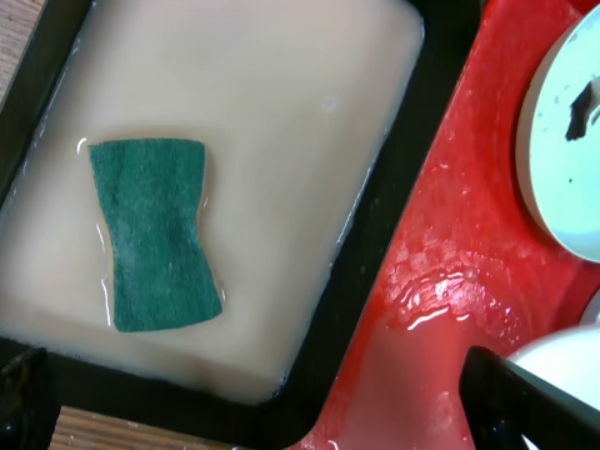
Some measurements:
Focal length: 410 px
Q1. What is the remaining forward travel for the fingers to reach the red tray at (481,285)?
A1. Around 16.4 cm

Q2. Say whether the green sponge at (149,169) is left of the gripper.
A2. Yes

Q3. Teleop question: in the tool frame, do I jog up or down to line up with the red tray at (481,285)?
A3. Down

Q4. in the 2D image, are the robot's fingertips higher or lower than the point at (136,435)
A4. Higher

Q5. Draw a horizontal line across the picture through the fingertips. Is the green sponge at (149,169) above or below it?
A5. Above

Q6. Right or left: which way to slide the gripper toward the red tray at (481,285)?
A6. Right

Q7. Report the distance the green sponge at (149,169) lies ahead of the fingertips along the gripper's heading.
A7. Around 12.1 cm

